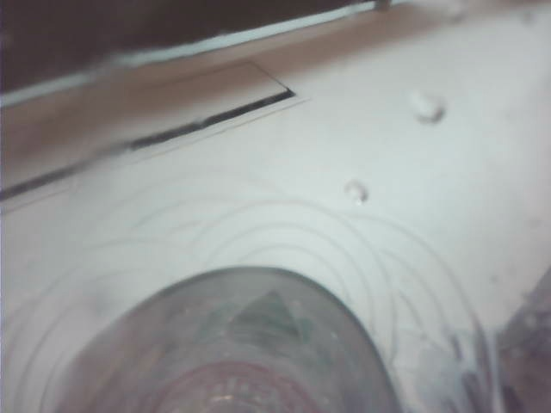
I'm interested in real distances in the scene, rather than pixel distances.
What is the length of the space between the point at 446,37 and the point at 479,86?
14.8 centimetres

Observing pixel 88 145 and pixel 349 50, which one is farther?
pixel 349 50

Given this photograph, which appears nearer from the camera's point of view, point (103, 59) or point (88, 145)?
point (88, 145)

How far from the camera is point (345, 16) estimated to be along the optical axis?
62.4cm

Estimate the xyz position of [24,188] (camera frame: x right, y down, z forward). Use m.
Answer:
(-0.207, -0.016, 0.314)

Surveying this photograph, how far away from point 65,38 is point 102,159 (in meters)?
0.137

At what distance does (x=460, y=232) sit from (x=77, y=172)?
0.322 metres

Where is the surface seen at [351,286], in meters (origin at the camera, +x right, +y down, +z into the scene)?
(0.050, 0.058, 0.283)

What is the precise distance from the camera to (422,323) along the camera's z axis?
0.264 m

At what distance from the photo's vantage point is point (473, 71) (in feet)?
1.731

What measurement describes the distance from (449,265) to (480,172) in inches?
5.09

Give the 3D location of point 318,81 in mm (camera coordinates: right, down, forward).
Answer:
(43, -153, 475)

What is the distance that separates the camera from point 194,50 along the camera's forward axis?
0.487 meters

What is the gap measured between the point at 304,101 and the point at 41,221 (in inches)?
11.15

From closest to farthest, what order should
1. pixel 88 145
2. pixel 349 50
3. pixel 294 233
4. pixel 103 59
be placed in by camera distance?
pixel 294 233 < pixel 88 145 < pixel 103 59 < pixel 349 50

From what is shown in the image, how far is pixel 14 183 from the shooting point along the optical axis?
1.037ft

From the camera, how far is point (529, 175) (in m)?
0.380

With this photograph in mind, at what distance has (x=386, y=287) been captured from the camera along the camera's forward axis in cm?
28.2

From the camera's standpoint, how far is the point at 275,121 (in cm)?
40.8

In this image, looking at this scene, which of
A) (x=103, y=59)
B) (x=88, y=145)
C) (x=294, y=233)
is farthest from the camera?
(x=103, y=59)

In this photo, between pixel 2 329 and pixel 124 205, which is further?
pixel 124 205

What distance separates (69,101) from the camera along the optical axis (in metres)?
0.398

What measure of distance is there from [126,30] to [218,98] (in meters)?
0.115
